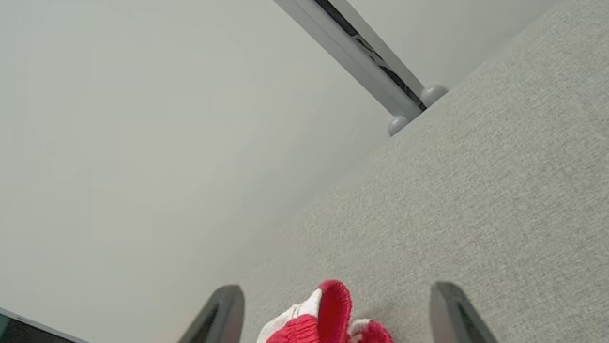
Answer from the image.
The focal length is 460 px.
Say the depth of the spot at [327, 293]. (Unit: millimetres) Approx. 264 millimetres.
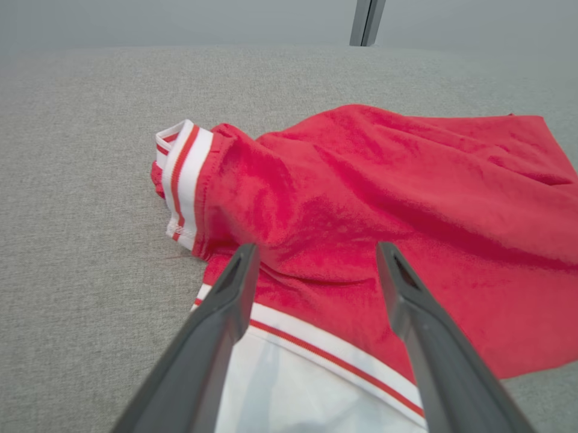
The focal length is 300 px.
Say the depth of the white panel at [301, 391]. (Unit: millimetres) Approx. 148 millimetres.
